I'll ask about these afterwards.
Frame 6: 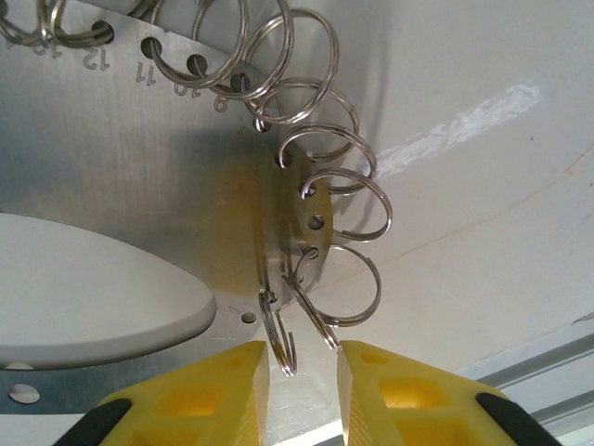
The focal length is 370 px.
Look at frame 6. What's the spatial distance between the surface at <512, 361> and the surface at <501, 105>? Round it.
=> About 9 cm.
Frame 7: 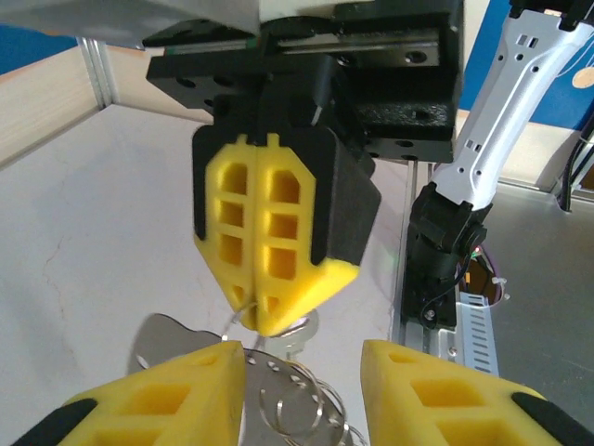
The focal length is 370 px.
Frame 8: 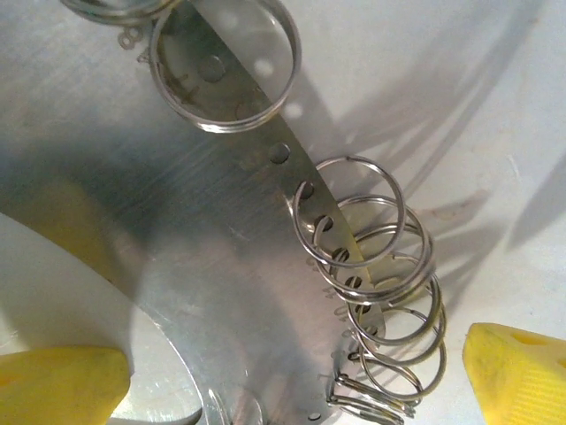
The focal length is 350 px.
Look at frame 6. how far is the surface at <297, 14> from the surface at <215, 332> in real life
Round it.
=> It comes to 9 cm.
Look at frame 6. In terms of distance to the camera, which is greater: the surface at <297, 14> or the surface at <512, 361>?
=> The surface at <512, 361> is further away.
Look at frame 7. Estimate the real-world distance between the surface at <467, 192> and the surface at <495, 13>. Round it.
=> About 36 cm apart.
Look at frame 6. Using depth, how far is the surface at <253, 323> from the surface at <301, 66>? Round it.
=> Estimated: 7 cm.
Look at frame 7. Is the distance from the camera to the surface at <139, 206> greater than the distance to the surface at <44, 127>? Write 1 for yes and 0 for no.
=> 0
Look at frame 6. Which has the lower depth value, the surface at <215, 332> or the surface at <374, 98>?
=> That would be the surface at <374, 98>.
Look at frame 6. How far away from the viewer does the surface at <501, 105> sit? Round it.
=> I'd estimate 9 cm.
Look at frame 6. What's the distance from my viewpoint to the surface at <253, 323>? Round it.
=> 11 cm from the camera.
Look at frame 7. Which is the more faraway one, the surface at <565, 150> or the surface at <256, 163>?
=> The surface at <565, 150> is the more distant one.
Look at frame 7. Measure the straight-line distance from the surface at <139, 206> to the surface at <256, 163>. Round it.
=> Straight line: 55 cm.
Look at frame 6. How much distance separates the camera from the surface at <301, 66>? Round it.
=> It's about 8 cm away.
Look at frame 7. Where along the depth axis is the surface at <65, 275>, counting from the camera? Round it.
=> 49 cm.
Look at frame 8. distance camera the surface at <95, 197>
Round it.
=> The depth is 7 cm.
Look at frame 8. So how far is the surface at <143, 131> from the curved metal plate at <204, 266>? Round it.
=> Close to 3 cm.
